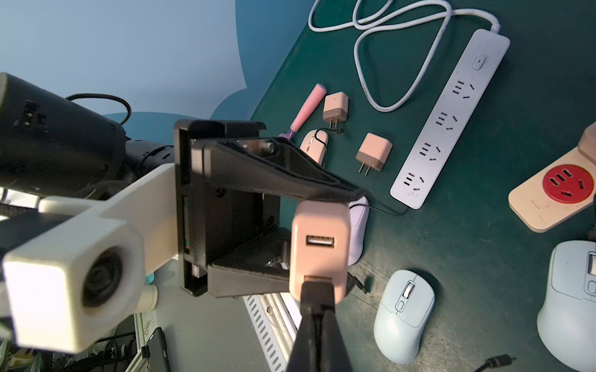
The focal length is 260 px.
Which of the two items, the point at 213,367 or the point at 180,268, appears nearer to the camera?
the point at 180,268

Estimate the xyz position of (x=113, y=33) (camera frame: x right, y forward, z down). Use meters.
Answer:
(-0.360, 0.534, -0.279)

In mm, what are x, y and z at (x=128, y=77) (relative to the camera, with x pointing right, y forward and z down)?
(-368, 592, -221)

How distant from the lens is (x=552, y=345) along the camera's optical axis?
237 millimetres

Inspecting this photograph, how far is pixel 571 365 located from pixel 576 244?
104 millimetres

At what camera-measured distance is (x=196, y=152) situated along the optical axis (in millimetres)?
144

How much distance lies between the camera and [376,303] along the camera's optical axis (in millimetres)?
376

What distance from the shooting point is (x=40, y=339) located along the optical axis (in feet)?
0.264

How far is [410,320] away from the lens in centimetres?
31.2

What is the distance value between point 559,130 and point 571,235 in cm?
11.0

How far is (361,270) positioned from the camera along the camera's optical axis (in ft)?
1.318

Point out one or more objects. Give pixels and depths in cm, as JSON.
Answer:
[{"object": "pink power strip", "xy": [571, 178], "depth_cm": 24.8}, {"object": "white power strip", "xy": [453, 118], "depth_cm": 32.9}, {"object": "light blue wireless mouse", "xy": [591, 304], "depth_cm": 21.6}]

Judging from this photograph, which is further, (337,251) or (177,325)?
(177,325)

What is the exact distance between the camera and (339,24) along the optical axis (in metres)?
0.556

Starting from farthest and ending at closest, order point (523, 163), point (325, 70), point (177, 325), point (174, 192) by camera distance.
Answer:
point (177, 325), point (325, 70), point (523, 163), point (174, 192)

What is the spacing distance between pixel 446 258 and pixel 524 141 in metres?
0.161

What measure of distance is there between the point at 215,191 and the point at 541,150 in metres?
0.358

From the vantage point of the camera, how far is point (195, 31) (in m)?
0.582
